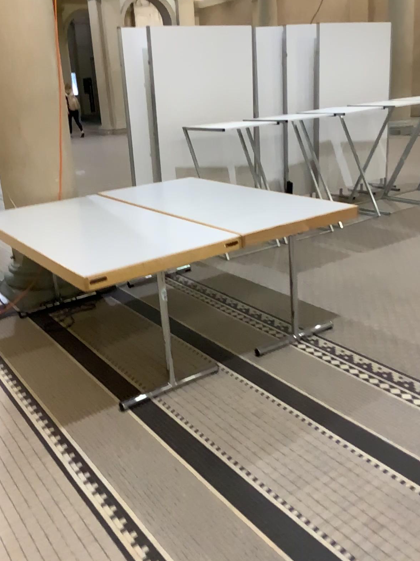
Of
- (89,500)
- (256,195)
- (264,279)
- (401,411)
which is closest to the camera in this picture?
(89,500)

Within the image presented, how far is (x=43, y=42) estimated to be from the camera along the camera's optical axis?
12.0 feet

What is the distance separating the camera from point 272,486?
7.11ft

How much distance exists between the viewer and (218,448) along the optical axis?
240 cm

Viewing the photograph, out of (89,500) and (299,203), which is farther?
(299,203)

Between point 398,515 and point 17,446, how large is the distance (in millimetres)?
1572

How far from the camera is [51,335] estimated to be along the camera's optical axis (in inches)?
140

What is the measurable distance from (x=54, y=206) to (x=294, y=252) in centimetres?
209

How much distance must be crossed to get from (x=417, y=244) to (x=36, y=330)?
322 cm

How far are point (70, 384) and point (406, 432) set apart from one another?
1649 millimetres

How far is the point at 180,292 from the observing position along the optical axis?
4.06 meters

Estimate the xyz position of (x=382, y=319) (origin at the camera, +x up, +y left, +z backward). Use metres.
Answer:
(-0.24, -1.06, -3.52)

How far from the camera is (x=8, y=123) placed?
12.4 feet

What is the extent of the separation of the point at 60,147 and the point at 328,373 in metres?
2.36

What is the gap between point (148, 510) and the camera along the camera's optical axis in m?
2.07

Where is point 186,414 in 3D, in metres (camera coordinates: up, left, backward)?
(-0.62, 0.11, -2.66)

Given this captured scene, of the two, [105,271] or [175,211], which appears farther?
[175,211]

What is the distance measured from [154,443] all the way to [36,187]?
222 centimetres

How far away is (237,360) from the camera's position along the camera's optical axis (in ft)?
10.2

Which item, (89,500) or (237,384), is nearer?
(89,500)

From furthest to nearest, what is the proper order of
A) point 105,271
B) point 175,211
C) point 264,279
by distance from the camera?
point 264,279 > point 175,211 > point 105,271

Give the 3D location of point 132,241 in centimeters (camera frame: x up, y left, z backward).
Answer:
(19, 38, -277)

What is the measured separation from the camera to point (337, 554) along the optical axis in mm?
1850
